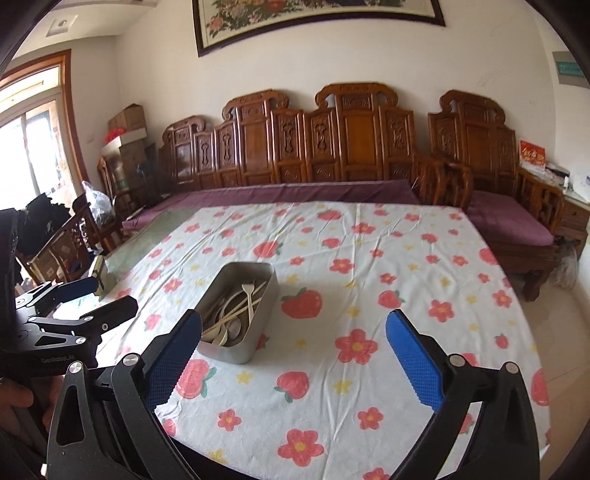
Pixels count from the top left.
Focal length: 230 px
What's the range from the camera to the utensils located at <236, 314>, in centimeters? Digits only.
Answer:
39.8
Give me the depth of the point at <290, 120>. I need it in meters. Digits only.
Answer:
1.315
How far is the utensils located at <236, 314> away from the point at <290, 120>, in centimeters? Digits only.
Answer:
132.6
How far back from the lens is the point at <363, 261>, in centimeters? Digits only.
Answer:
50.8
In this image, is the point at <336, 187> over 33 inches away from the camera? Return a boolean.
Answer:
true
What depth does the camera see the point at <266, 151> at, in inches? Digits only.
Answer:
56.6
